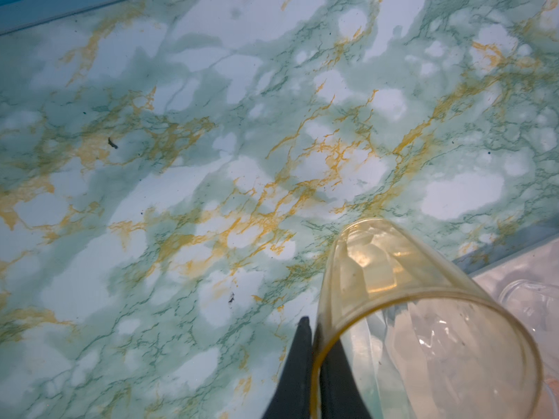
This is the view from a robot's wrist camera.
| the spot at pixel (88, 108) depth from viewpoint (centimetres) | 21.5 |
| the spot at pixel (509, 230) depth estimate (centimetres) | 19.6 |
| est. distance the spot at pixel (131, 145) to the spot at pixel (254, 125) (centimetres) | 10.3 |
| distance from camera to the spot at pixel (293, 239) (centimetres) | 21.0 |
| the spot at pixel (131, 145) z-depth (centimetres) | 21.4 |
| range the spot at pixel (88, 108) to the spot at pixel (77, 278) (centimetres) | 13.0 |
